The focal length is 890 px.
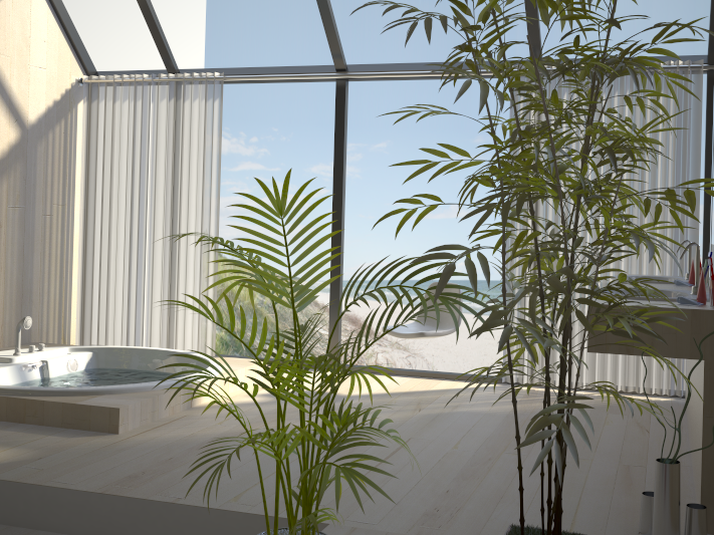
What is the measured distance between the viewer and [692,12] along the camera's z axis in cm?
1476

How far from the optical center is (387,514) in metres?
3.24

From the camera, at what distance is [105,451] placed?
4.03 m

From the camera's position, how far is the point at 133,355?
609 centimetres

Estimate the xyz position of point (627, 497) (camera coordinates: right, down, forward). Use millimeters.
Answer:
(1055, 896, 3487)

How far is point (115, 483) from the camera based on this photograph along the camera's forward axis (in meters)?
3.56

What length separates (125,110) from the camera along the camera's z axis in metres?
6.68

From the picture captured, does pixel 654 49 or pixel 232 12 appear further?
pixel 232 12

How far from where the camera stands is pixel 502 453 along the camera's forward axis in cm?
413

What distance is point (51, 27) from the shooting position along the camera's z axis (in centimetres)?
645

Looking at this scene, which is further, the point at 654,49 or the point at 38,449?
the point at 38,449

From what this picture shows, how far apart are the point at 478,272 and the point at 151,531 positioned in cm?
1328

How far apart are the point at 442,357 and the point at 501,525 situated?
13.4m

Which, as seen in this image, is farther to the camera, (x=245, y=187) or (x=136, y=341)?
(x=245, y=187)

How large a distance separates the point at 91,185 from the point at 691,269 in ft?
14.6

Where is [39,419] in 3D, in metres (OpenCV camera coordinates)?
(-1.56, 0.74, 4.49)

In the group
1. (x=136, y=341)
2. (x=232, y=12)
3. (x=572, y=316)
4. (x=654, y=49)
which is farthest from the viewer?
(x=232, y=12)

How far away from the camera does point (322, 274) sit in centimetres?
228

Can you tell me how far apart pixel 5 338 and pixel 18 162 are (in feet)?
3.99

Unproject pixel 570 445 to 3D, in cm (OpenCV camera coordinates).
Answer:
(46, 38, 190)

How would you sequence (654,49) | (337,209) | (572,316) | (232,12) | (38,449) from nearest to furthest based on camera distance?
(654,49)
(38,449)
(572,316)
(337,209)
(232,12)

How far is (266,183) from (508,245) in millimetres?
10717

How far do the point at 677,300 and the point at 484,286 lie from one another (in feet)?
42.8
